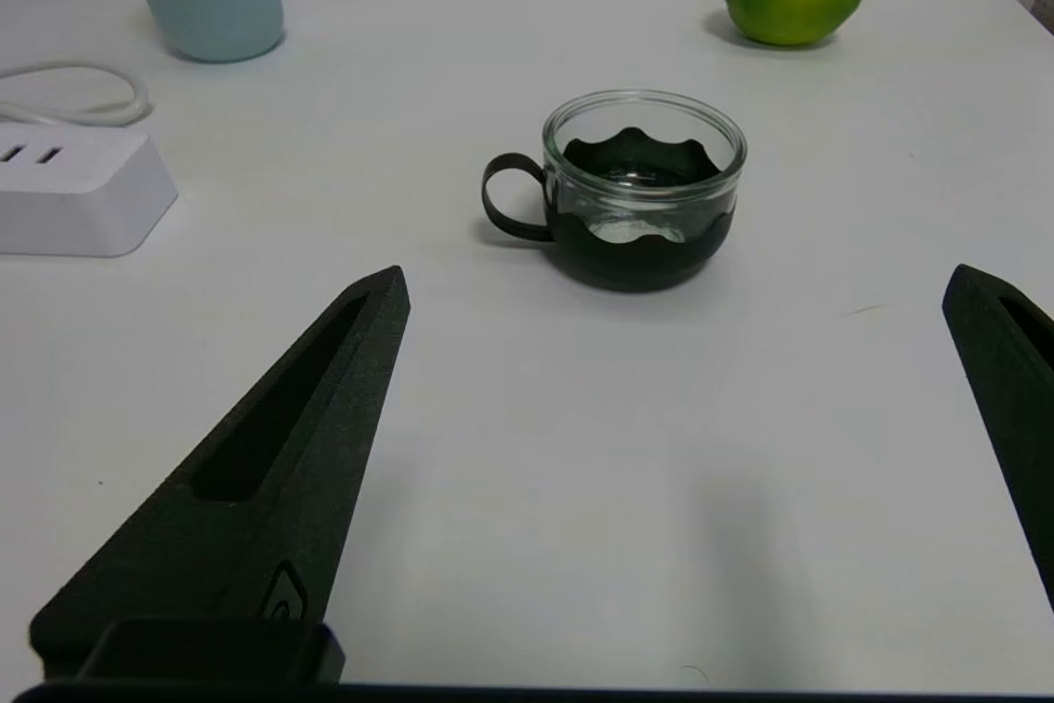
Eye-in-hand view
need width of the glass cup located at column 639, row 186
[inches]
About 3.8 in.
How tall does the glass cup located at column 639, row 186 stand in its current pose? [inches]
I'd say 2.1 in.
